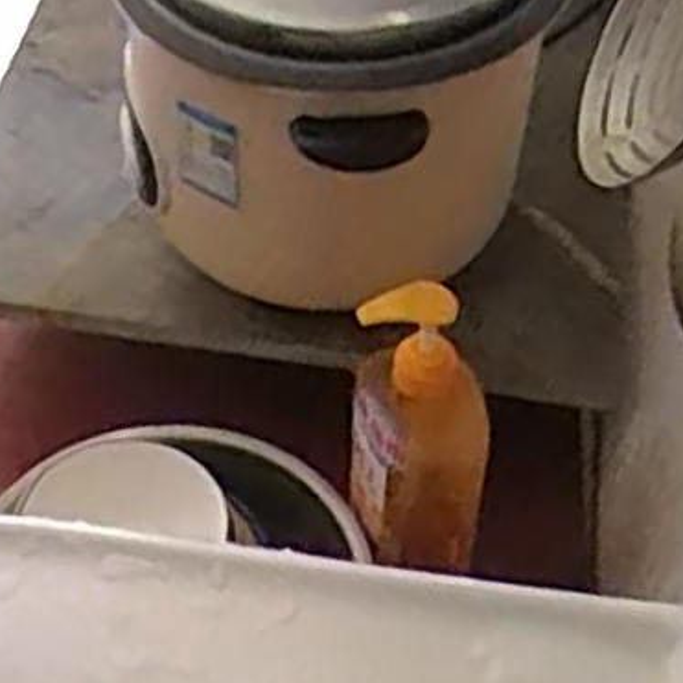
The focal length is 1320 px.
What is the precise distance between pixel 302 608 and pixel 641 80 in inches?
14.59

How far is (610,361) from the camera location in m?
0.902

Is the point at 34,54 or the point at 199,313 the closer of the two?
the point at 199,313

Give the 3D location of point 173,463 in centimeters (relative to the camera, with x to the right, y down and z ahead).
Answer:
(-10.9, 7.9, 84.5)

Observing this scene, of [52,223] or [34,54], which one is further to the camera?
[34,54]

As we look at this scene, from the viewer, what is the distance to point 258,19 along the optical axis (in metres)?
0.737

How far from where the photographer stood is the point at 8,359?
105.3cm

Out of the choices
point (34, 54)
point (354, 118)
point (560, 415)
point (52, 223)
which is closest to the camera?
point (354, 118)

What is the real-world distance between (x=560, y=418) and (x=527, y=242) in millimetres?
148

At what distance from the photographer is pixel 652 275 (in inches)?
35.78

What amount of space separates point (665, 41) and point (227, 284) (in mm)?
344

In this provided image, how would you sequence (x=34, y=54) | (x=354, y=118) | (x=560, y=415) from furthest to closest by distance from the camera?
(x=34, y=54)
(x=560, y=415)
(x=354, y=118)

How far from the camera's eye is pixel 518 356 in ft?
3.085

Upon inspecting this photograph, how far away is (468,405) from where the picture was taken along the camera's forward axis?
793mm

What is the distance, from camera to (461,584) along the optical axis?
20.96 inches

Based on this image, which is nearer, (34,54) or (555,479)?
(555,479)

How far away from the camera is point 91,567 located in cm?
52.9

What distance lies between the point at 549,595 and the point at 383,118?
29.5 centimetres

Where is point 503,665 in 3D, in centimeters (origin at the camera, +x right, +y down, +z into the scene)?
(6.3, 12.6, 51.3)

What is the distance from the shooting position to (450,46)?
66.3 cm

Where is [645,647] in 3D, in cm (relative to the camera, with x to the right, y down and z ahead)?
(11.7, 11.8, 51.5)

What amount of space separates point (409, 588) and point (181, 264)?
468mm

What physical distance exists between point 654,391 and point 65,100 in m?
0.535
